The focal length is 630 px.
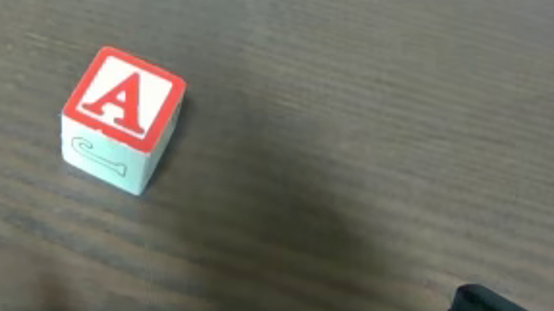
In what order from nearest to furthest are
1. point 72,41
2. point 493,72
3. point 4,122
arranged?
point 4,122, point 72,41, point 493,72

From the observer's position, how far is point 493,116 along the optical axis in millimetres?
261

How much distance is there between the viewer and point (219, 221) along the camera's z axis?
0.685ft

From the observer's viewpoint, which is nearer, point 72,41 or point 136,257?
point 136,257

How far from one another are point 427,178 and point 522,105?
0.192 feet

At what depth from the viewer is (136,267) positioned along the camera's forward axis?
0.635ft

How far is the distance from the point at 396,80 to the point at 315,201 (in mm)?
66

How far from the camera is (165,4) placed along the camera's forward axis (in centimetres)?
24.3

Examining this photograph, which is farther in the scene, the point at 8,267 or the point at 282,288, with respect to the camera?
the point at 282,288

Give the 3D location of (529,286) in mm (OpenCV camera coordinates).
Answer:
(81, 42, 231)

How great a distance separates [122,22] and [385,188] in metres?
0.114

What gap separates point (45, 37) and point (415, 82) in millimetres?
145

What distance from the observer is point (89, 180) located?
0.661 ft

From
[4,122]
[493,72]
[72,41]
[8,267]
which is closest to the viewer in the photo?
[8,267]

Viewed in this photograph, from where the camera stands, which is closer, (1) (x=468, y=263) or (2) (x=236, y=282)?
(2) (x=236, y=282)

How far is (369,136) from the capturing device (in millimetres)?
241

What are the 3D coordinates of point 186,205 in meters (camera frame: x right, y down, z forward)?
(-0.030, 0.017, 0.208)

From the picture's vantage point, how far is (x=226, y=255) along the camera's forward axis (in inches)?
8.03

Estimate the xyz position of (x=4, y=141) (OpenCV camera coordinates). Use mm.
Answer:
(-91, -4, 198)

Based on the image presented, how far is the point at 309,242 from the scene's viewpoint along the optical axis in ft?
0.704

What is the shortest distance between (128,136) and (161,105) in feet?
0.049

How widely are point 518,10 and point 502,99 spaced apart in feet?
0.171

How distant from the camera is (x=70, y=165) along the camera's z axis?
202 mm
